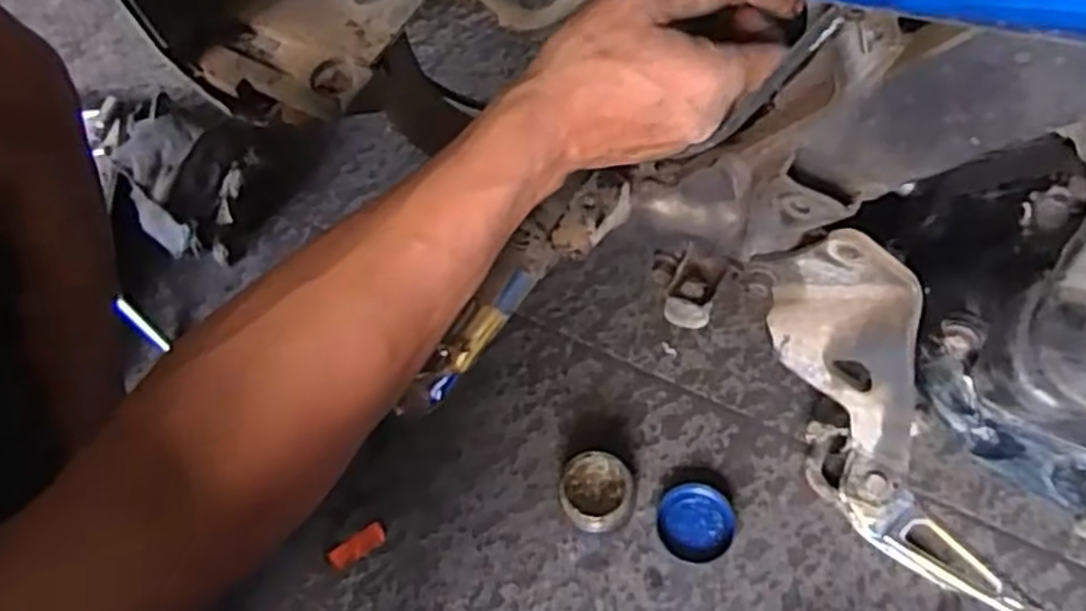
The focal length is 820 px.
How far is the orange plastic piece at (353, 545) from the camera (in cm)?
66.3
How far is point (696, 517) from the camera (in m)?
0.638
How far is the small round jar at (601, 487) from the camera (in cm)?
64.6
